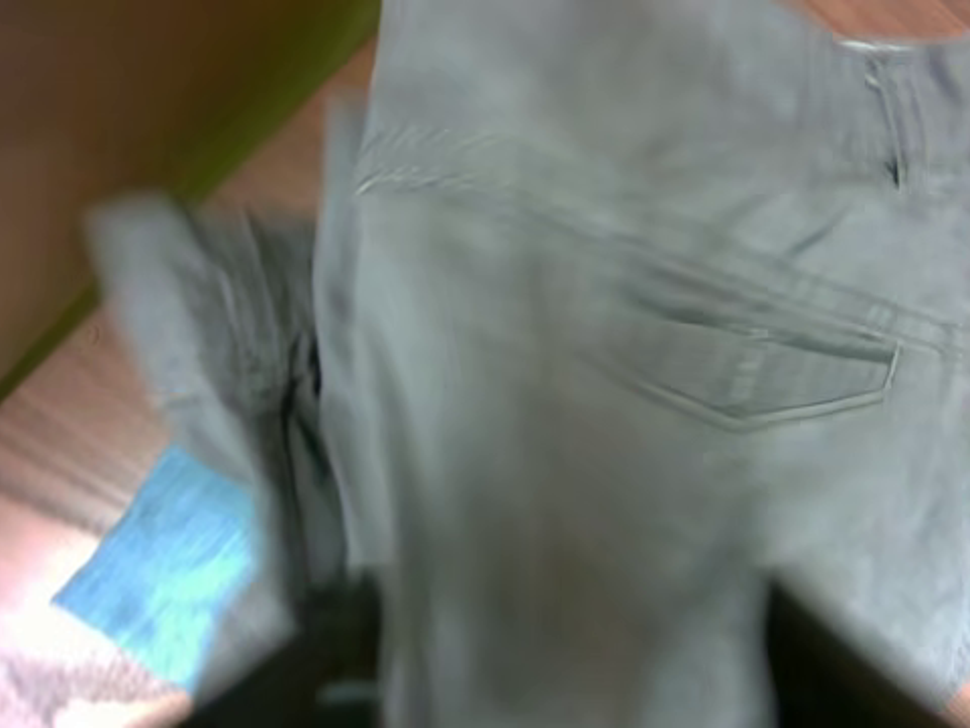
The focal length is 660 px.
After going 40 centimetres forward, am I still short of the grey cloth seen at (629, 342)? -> Nope
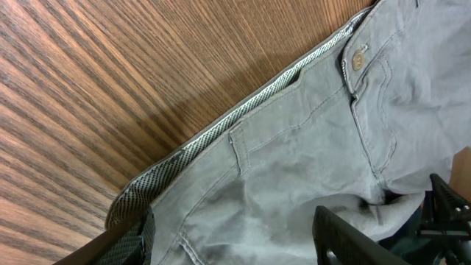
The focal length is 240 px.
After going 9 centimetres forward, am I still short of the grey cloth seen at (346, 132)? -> Yep
